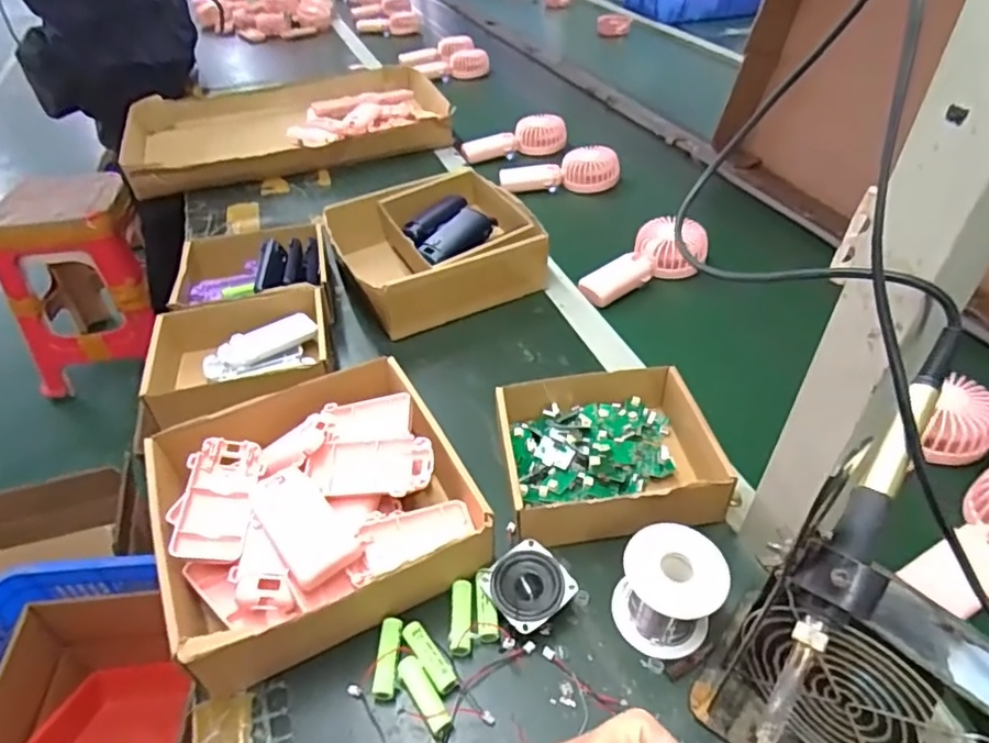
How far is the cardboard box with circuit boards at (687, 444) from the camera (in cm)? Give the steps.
Endpoints: (511, 502), (736, 471)
True span ~ 18.9 cm
Apparent span = sqrt((736 - 511)**2 + (502 - 471)**2) = 227 px
Focal length ~ 620 px
Depth = focal length * true span / apparent span = 620 * 18.9 / 227 = 51.6 cm
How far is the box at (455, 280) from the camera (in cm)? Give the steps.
Endpoints: (350, 277), (533, 214)
True span ~ 23.5 cm
Apparent span = sqrt((533 - 350)**2 + (277 - 214)**2) = 194 px
Depth = focal length * true span / apparent span = 620 * 23.5 / 194 = 75.1 cm
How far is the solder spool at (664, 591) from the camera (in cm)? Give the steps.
Endpoints: (671, 522), (671, 660)
True span ~ 9.3 cm
Apparent span = 660 - 522 = 138 px
Depth = focal length * true span / apparent span = 620 * 9.3 / 138 = 41.8 cm
